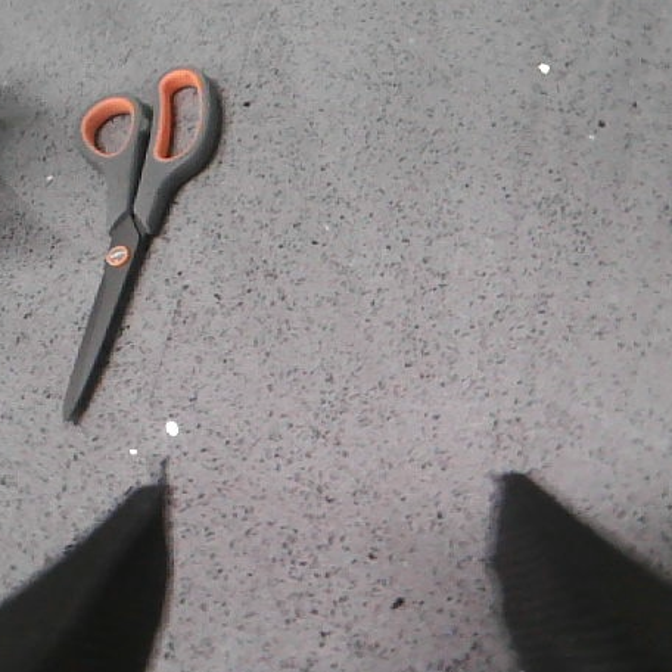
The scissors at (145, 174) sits 0.35 metres from the camera.
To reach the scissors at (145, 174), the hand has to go left.
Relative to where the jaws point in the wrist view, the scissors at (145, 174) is 0.02 metres up.
